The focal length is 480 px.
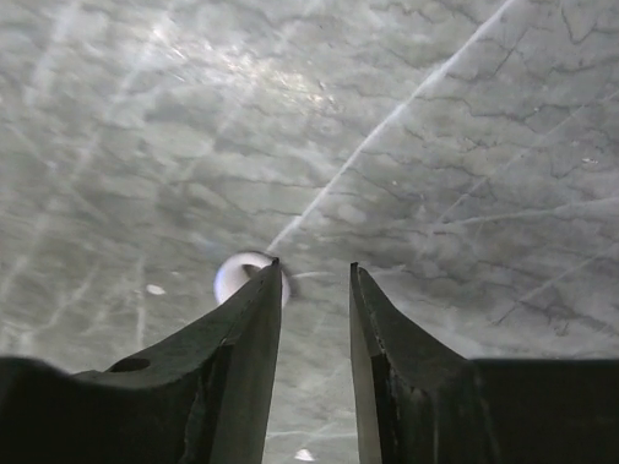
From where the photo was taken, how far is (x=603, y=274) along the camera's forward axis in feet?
0.483

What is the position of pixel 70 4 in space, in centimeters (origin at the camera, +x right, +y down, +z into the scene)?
(-8.0, -7.6, 16.1)

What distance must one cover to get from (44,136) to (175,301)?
0.084 metres

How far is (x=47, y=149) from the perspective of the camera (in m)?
0.193

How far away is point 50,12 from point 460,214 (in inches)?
6.04

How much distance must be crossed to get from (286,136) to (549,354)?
0.390ft

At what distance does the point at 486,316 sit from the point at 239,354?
10.9cm

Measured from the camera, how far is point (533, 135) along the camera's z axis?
135 millimetres

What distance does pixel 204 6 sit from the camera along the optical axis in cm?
14.7

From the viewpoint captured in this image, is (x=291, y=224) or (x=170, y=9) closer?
(x=170, y=9)

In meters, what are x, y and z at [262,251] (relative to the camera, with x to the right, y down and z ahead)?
(-0.017, 0.007, 0.184)

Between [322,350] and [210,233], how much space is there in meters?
0.066

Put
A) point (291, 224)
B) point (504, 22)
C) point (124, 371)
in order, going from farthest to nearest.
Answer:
point (291, 224)
point (504, 22)
point (124, 371)

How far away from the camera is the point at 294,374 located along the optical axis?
209 millimetres

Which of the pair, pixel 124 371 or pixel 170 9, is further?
pixel 170 9

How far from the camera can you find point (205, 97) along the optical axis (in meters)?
0.161

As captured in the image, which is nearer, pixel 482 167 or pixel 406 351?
pixel 406 351

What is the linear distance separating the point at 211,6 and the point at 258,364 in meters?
0.107

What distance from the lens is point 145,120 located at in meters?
0.173

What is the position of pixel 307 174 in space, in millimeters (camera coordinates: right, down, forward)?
(-1, -19, 163)

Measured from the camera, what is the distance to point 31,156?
0.198 m

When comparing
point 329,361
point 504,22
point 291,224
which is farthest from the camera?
point 329,361

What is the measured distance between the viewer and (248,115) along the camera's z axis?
16.0cm
